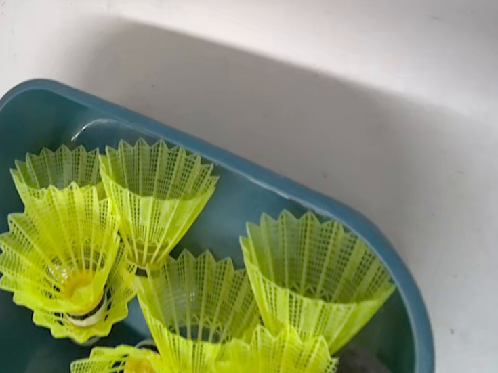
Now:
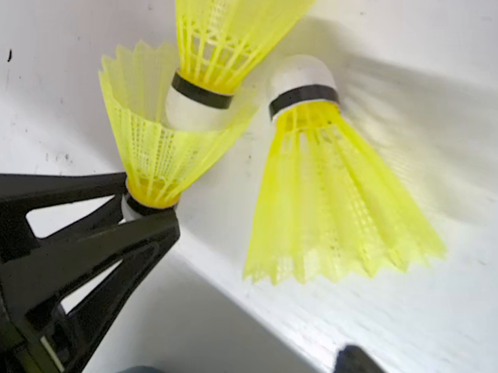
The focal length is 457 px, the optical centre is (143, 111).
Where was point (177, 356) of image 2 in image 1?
[109, 95]
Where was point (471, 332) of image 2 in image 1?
out of view
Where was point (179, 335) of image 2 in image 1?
[111, 77]
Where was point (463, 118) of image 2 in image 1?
out of view
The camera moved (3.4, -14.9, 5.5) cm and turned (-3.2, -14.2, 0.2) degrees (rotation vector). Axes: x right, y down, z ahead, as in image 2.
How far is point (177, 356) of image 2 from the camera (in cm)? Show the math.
Match in image 1: (109, 95)
Lens distortion: small, but non-square pixels can throw off triangulation
Depth by eye ≈ 24.4 cm
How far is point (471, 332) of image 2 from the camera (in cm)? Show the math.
Match in image 1: out of view, so can't triangulate
Depth by eye ≈ 14.8 cm
